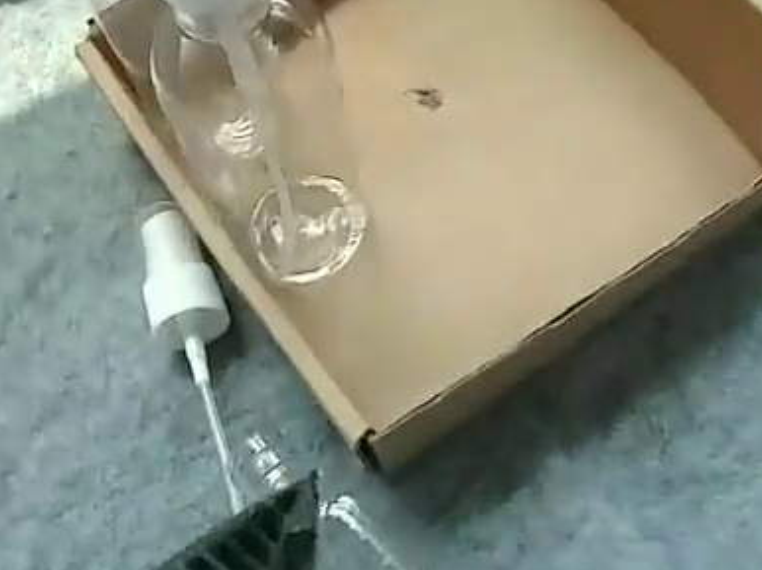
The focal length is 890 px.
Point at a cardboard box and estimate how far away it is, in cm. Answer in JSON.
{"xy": [555, 62], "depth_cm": 27.7}
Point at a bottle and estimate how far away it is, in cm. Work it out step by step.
Position in the image: (245, 77)
Edge pixels: (159, 105), (333, 68)
Size in the image = √((333 - 159)² + (105 - 68)²) = 178 px
Real size ≈ 4.1 cm
Distance from the camera = focal length × real size / size in the image = 890 × 4.1 / 178 = 20.5 cm
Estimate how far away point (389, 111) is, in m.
0.281
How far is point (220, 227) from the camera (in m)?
0.234
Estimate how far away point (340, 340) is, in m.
0.260
